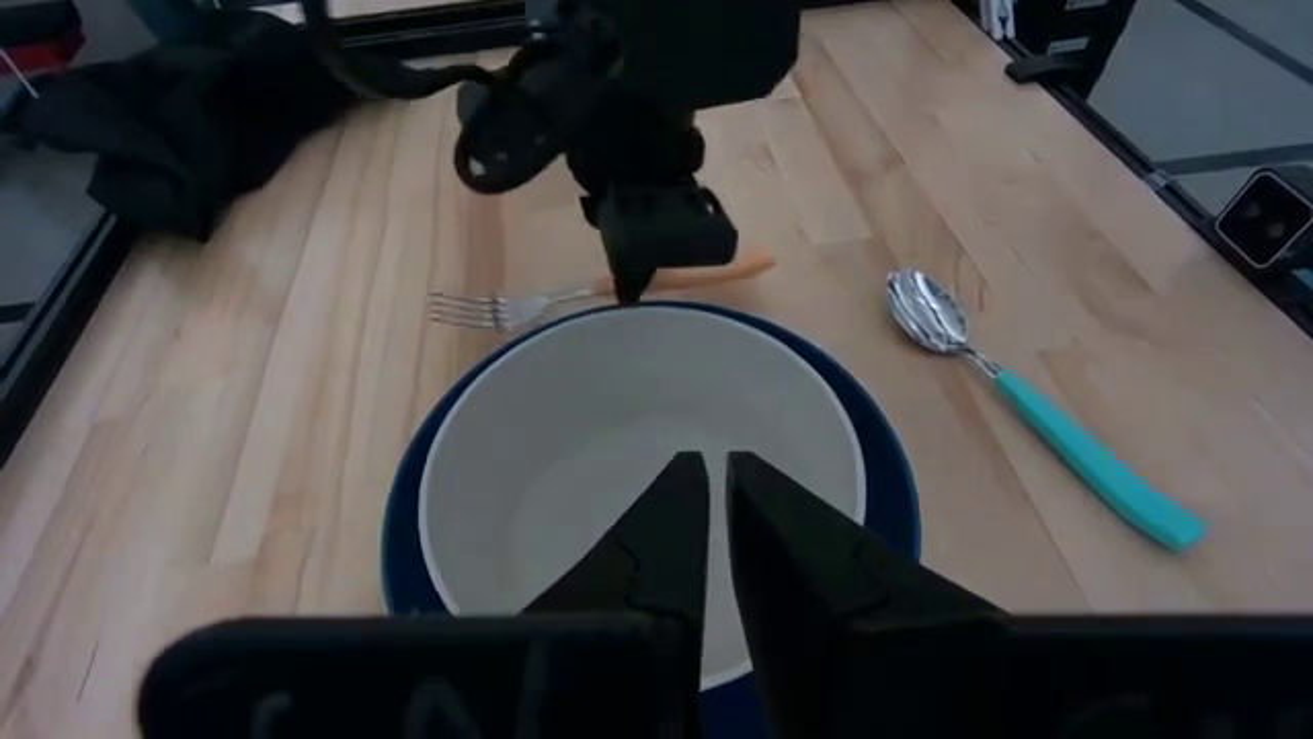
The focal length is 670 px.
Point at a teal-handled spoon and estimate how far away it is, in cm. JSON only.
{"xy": [924, 306], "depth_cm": 36.0}
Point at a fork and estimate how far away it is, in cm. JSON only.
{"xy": [499, 315], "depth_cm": 39.5}
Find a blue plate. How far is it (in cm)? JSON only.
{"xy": [731, 705], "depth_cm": 19.9}
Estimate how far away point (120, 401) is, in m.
0.356
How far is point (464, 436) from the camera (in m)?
0.268
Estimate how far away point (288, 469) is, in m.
0.319
